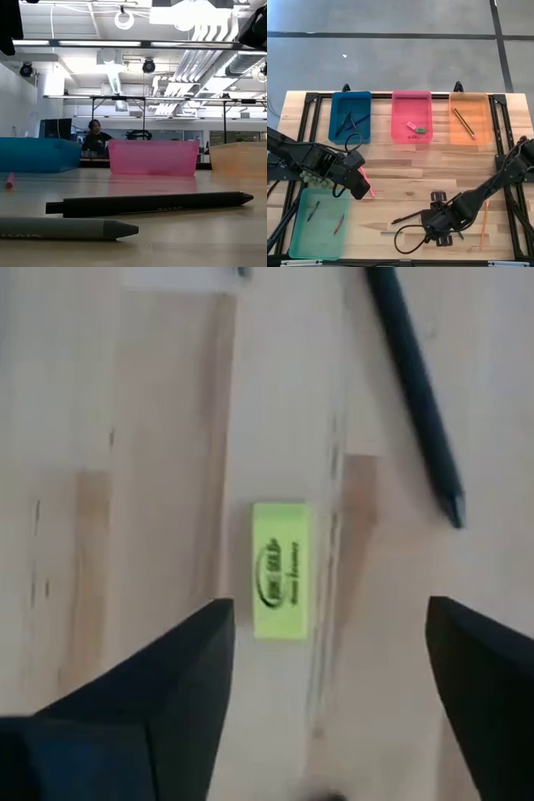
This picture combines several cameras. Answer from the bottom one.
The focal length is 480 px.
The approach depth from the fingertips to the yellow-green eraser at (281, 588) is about 64 millimetres.
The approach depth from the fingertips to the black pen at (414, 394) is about 82 millimetres.
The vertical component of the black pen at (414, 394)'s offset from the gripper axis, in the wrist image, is 43 millimetres up.
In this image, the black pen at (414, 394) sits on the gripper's right.
